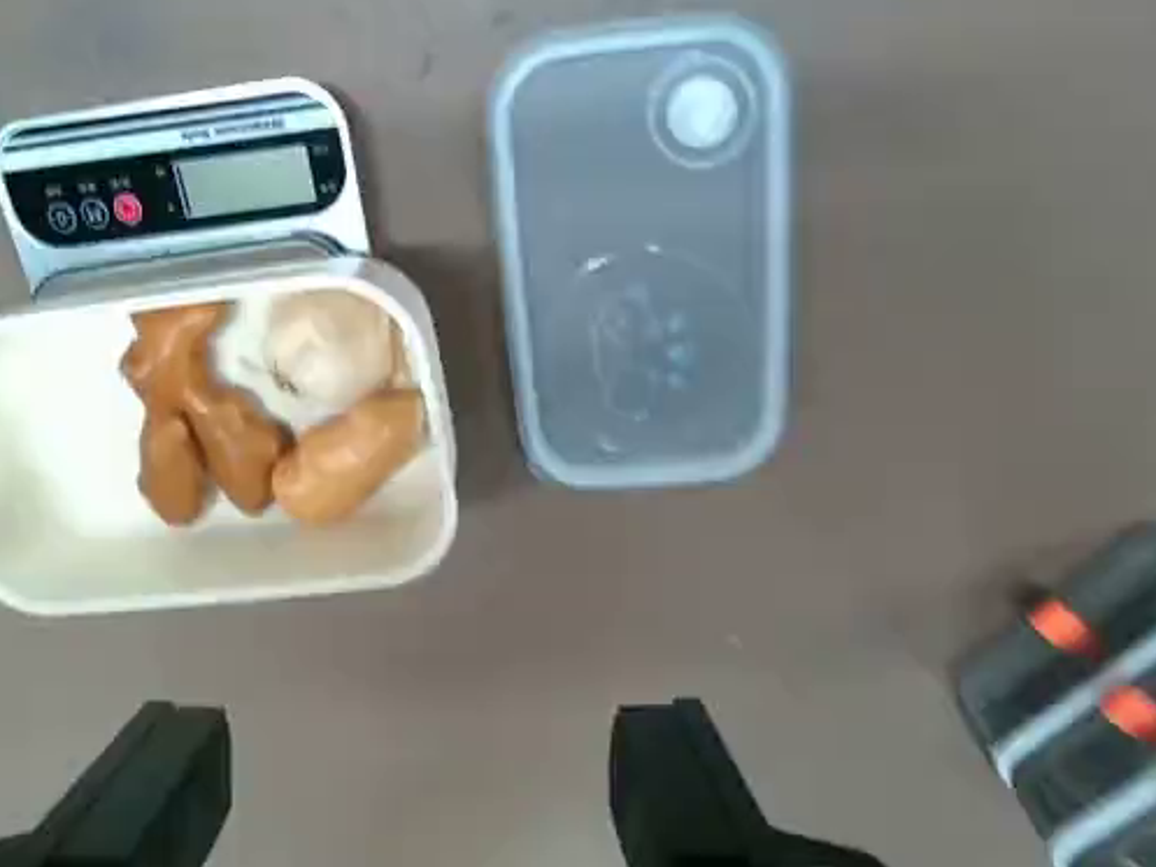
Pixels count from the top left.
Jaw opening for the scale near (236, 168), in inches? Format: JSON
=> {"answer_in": 2.4}
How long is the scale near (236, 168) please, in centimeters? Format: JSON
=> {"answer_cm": 14.7}
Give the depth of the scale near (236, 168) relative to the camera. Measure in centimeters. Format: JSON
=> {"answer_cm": 34.9}
